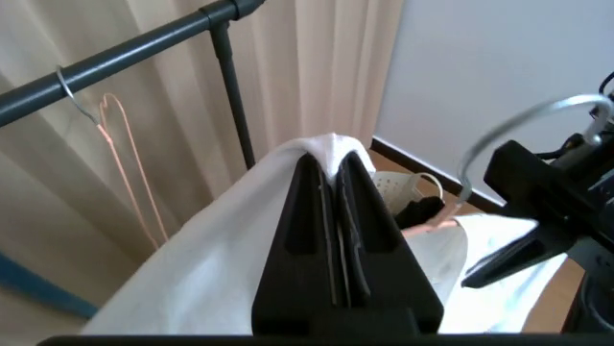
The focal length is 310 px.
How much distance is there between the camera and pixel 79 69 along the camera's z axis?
300 mm

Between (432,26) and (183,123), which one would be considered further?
(432,26)

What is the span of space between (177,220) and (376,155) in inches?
50.28

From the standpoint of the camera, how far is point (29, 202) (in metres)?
0.511

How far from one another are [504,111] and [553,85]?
0.593 ft

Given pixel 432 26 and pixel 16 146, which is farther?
pixel 432 26

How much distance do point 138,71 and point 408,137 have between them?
1338 millimetres

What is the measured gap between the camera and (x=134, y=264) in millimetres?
821

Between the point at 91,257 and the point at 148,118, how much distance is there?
337 mm

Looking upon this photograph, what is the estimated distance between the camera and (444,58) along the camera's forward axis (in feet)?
3.833

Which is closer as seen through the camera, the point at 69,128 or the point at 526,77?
the point at 69,128

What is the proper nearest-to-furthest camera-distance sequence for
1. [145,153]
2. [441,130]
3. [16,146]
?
[16,146] → [145,153] → [441,130]

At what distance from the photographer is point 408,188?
1.333m

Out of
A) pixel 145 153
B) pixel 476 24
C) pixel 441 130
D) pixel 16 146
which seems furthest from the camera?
pixel 441 130

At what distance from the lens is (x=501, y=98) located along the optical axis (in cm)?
114.6

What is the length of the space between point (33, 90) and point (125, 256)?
0.599 m

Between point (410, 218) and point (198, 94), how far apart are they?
2.886 ft

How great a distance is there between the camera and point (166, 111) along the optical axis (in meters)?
0.623

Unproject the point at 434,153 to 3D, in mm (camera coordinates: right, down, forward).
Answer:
(655, -102, 1552)

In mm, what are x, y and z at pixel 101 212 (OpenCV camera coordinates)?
(-414, 81, 637)

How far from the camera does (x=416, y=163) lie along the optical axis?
1.716 metres

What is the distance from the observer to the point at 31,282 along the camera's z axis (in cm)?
57.9

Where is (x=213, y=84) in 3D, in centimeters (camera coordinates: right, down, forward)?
(-19.6, -19.6, 68.3)
